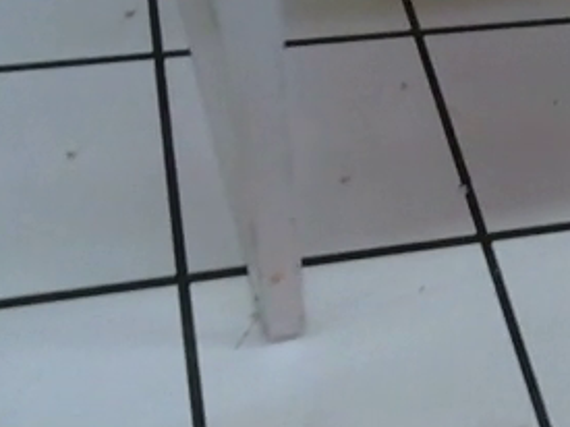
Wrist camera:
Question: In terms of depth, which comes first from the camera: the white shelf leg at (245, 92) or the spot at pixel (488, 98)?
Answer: white shelf leg at (245, 92)

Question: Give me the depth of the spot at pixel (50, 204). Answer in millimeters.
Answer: 286

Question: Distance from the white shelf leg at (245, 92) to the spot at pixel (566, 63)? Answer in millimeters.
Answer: 191

